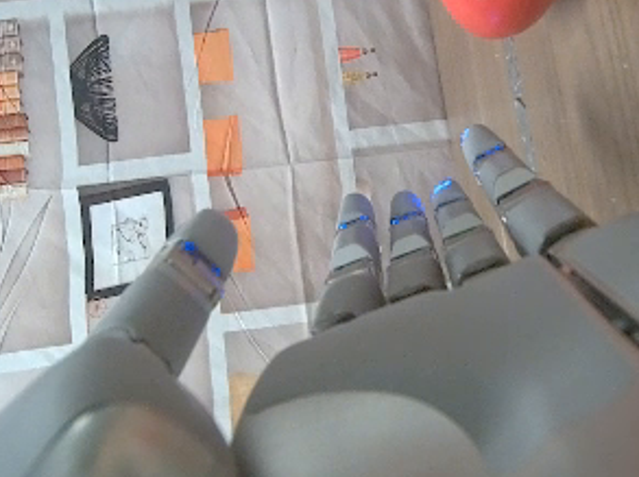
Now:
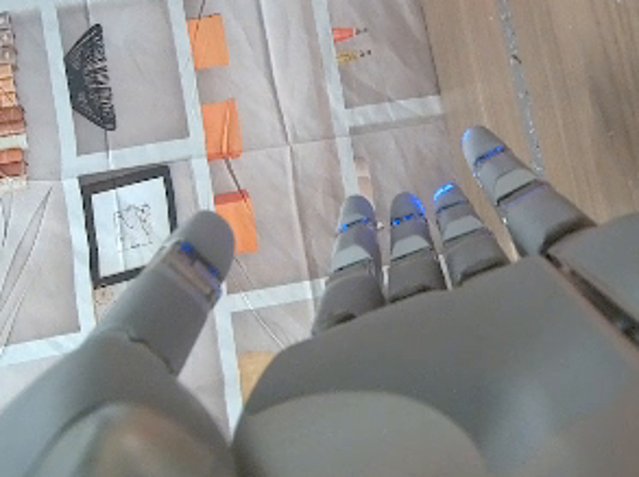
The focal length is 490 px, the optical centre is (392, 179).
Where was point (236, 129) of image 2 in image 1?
[238, 146]
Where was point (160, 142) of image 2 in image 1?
[161, 156]
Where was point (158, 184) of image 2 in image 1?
[157, 197]
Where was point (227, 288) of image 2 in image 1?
[223, 306]
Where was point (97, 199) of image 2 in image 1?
[95, 210]
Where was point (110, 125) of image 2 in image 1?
[112, 136]
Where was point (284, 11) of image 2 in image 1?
[291, 29]
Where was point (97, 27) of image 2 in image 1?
[103, 37]
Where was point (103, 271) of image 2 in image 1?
[98, 283]
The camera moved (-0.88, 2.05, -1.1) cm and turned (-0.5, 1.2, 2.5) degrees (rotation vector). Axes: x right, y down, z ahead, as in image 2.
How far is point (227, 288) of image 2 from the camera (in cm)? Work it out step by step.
In image 1: (223, 306)
Lens distortion: small, but non-square pixels can throw off triangulation
Depth ≈ 52.3 cm
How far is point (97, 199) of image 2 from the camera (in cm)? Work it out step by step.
In image 1: (95, 210)
Lens distortion: small
With the camera's turn undone = (95, 210) rotated by (0.5, -1.2, -2.5) degrees = (83, 219)
Disparity in y = 219 − 199 = 20 px
Pixels from centre = 219 − 179 = 40 px
Depth = (focal length × move down − pixels from centre × move ahead) / disparity = (490 × 2.05 − 40 × (-1.1)) / 20 = (1004.5 − (-44)) / 20 = 1048.5 / 20 = 52.4 cm
